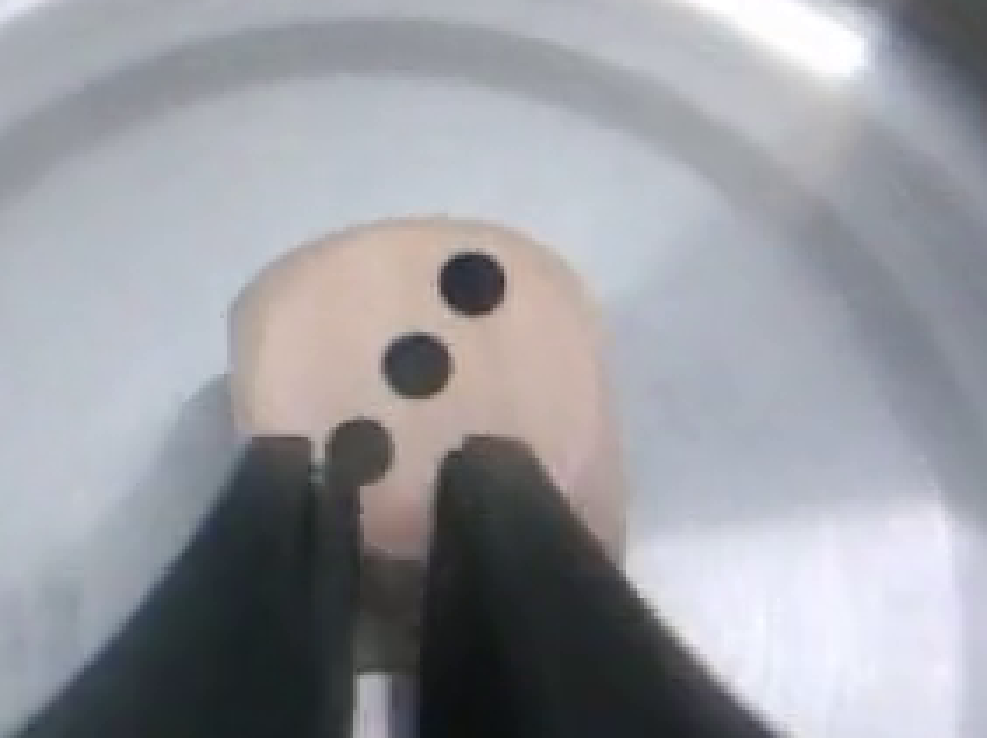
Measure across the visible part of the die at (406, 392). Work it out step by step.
Real size ≈ 2.7 cm
Edge pixels: (236, 402), (606, 382)
Size in pixels = sqrt((606 - 236)^2 + (402 - 382)^2) = 371 px
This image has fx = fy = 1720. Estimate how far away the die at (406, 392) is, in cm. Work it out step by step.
Depth = focal length * real size / size in pixels = 1720 * 2.7 / 371 = 12.5 cm
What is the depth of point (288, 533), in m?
0.098
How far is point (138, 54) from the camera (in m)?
0.179
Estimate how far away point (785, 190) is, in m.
0.173
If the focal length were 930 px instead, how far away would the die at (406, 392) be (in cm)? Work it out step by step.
Depth = focal length * real size / size in pixels = 930 * 2.7 / 371 = 6.8 cm
